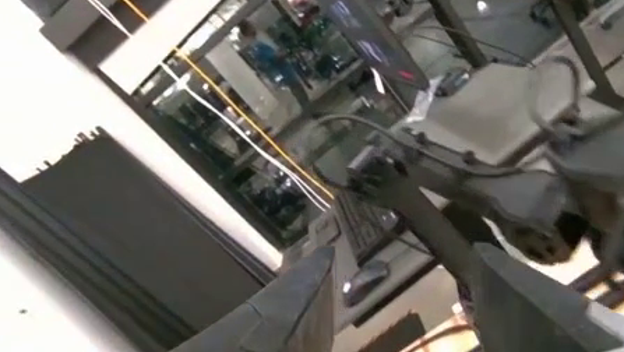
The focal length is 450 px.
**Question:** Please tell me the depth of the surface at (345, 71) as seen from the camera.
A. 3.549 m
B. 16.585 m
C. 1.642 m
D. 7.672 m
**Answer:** A. 3.549 m

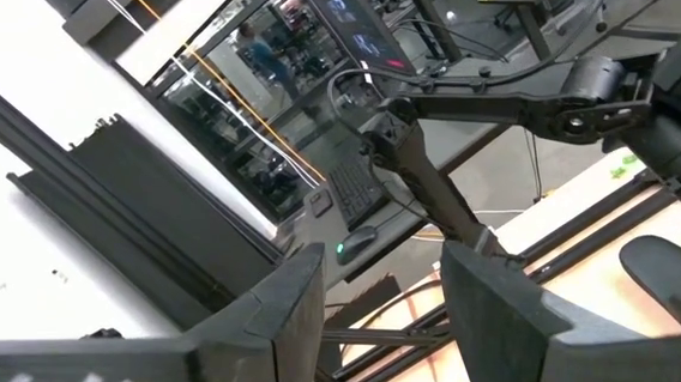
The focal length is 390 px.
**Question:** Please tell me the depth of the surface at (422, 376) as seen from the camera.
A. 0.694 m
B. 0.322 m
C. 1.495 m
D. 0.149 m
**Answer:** A. 0.694 m

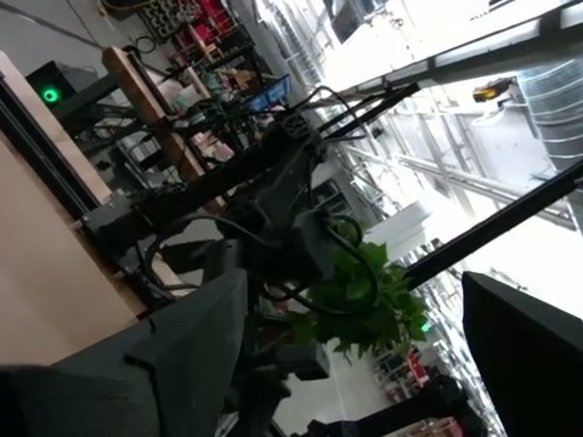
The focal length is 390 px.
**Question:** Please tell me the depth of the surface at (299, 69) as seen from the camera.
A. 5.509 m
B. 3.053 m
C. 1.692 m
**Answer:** A. 5.509 m

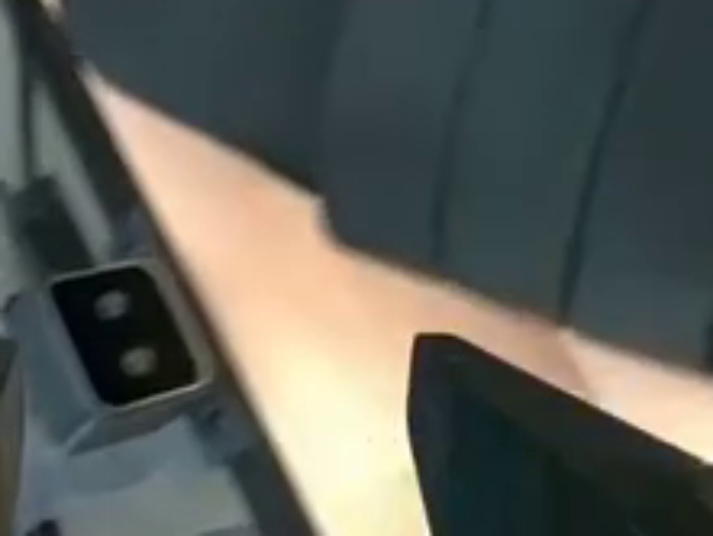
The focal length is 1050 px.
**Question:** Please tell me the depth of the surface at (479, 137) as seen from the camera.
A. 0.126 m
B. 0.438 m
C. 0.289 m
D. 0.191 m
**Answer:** D. 0.191 m

